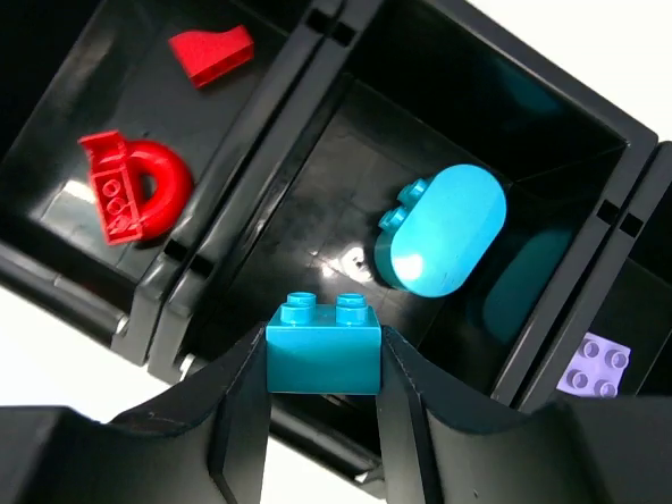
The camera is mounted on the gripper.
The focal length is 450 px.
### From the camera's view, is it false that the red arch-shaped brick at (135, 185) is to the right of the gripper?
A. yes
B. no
A

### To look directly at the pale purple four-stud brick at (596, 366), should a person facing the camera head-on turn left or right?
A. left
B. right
A

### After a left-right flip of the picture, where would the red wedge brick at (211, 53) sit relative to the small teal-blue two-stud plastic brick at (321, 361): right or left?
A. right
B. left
A

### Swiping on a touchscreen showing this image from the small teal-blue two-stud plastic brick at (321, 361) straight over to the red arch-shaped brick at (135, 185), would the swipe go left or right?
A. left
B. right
A

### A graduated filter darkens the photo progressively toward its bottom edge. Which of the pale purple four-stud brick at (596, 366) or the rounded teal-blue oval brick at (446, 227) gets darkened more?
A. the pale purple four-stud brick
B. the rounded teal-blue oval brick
A

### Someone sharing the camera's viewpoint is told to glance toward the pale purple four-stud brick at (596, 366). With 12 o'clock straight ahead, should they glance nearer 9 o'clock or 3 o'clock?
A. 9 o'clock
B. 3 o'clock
B

